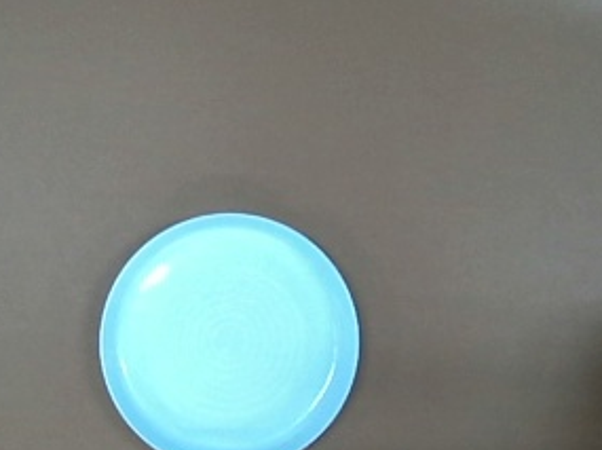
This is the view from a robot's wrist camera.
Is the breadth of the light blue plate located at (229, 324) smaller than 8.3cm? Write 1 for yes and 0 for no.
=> 0
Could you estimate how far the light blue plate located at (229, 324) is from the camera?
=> The depth is 23.6in.
